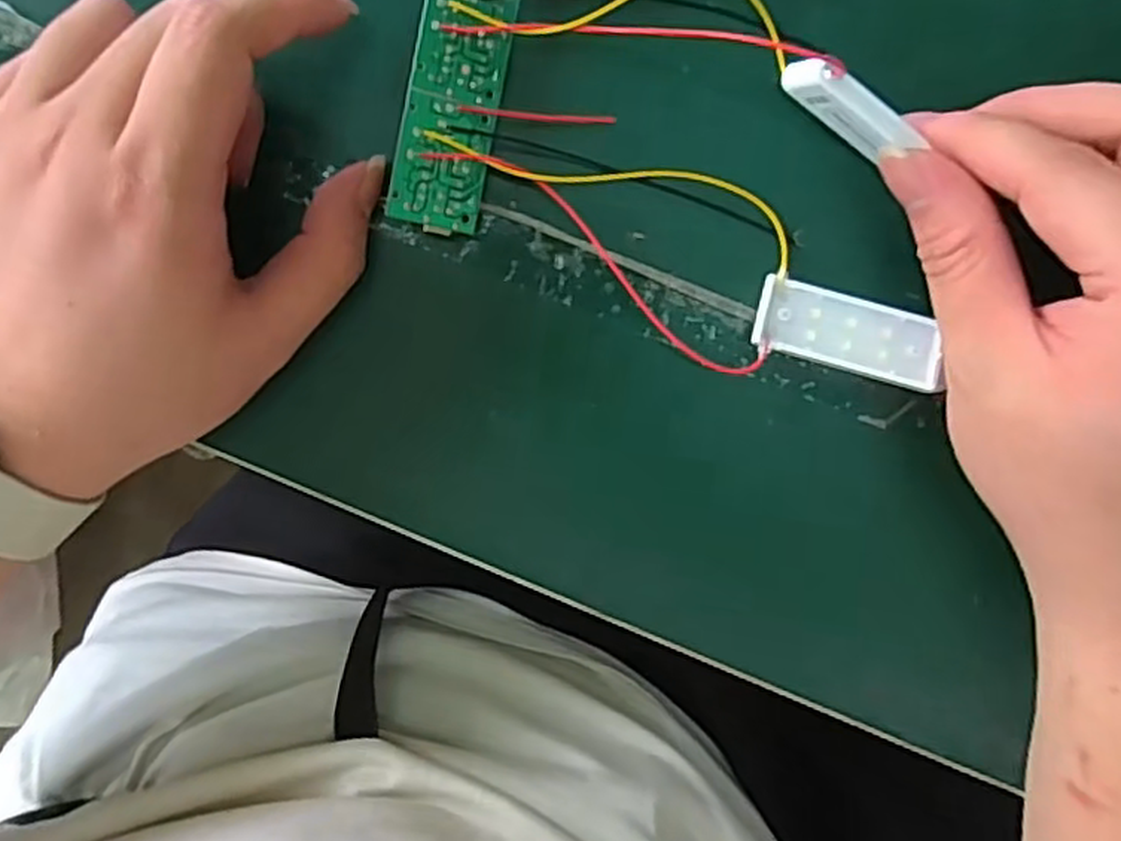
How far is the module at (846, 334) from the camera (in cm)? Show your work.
Opposite edges: (757, 309), (941, 359)
Actual size: about 5.3 cm
Apparent size = sqrt((941 - 757)^2 + (359 - 309)^2) = 191 px
Focal length: about 840 px
Distance from the camera = focal length * actual size / apparent size = 840 * 5.3 / 191 = 23.3 cm
